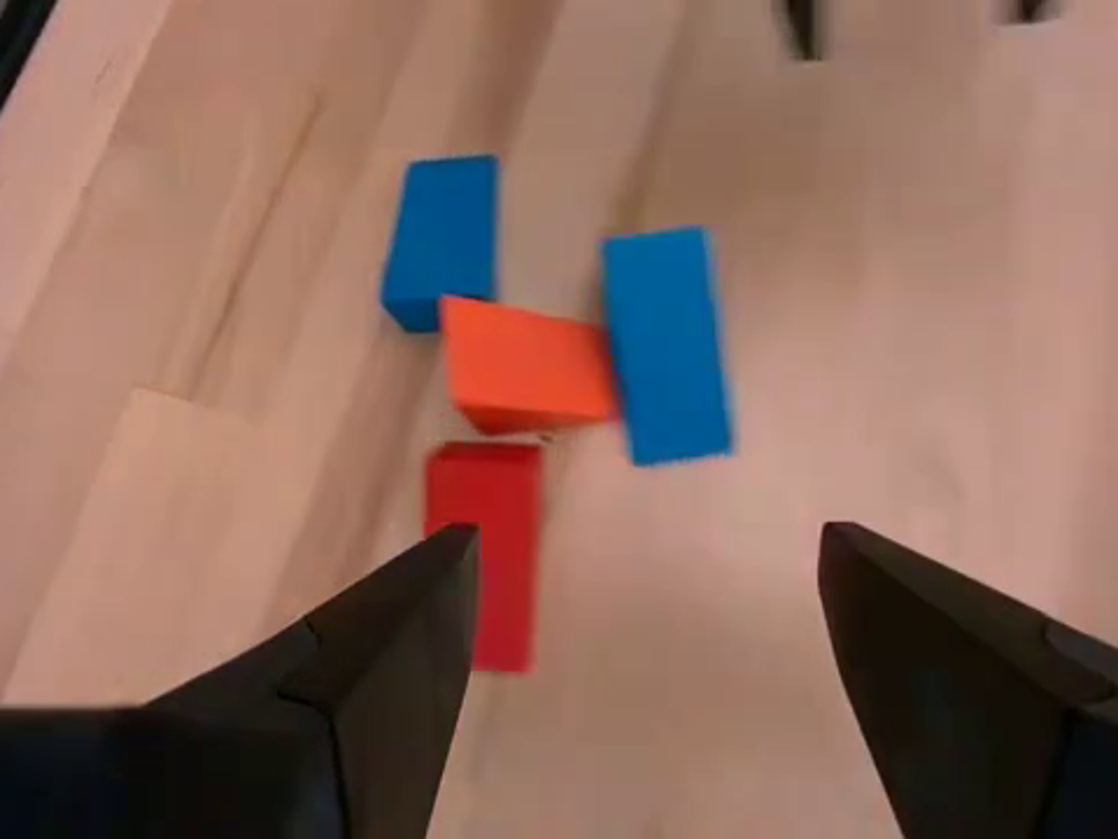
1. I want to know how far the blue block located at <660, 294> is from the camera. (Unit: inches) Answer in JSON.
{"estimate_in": 8}
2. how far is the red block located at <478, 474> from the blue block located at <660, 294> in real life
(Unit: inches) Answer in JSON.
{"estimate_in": 3}
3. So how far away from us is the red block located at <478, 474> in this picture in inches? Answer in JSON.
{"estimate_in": 8}
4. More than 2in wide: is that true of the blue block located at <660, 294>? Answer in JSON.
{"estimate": false}
